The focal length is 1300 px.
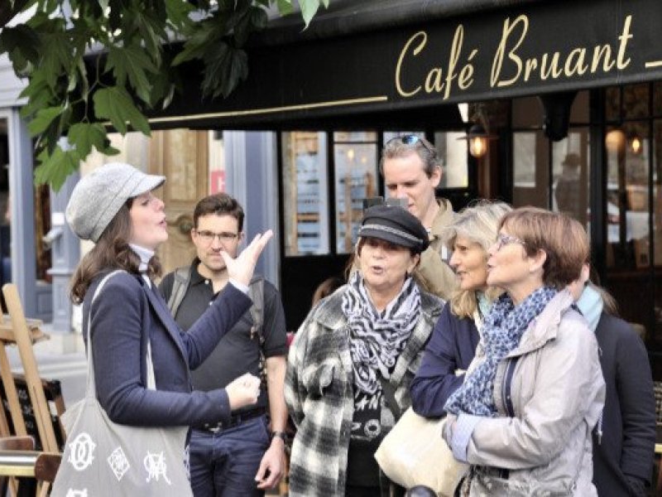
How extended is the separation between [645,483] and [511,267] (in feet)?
3.33

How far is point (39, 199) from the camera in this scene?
1801 cm

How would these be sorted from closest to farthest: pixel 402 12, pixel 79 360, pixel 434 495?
1. pixel 434 495
2. pixel 402 12
3. pixel 79 360

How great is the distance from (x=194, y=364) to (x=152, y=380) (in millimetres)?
496

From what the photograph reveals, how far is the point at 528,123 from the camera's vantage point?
1065 centimetres

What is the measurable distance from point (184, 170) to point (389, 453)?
34.9ft

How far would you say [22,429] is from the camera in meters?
6.26

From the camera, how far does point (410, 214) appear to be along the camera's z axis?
447 centimetres

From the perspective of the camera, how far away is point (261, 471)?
4963 millimetres

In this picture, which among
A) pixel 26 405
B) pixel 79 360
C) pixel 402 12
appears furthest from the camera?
pixel 79 360

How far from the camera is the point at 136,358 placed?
3634 millimetres

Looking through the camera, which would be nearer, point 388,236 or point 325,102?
point 388,236

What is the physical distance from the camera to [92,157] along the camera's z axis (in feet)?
53.2

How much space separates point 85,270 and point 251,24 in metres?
2.75

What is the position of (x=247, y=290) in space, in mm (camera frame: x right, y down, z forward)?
(-271, 135, 4197)

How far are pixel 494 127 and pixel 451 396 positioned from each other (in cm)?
713

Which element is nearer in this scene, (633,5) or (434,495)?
(434,495)

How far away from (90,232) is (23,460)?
142cm

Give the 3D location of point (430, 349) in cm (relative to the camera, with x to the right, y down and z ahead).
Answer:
(32, 32, 419)

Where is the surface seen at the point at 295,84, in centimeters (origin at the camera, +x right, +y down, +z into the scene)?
(-17, -77, 609)

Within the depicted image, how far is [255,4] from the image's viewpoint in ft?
21.2

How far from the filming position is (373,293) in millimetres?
4530

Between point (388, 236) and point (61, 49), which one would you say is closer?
point (388, 236)
